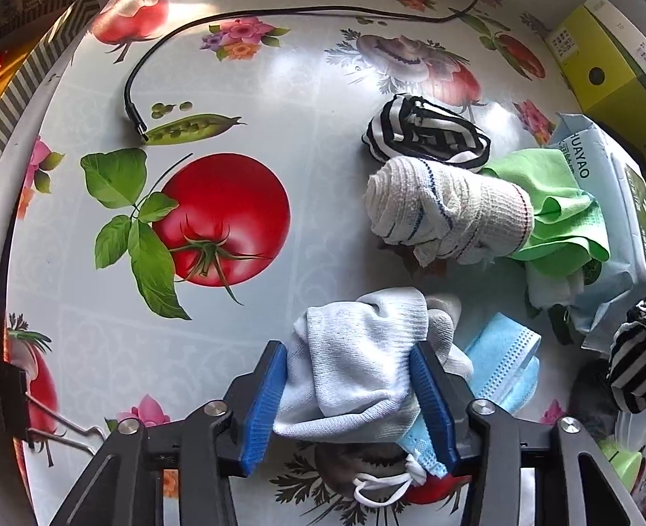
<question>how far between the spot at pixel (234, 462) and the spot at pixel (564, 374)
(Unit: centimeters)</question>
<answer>around 21.7 cm</answer>
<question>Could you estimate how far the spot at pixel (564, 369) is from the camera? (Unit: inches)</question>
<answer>around 6.2 in</answer>
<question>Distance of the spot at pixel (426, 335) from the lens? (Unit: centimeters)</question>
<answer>around 11.1 cm</answer>
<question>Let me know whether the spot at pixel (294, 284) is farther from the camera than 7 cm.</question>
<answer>yep</answer>
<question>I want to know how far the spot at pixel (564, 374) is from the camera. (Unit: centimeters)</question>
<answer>around 15.6 cm</answer>
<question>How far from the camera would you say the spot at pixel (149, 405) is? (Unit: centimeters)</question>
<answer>around 11.7 cm</answer>
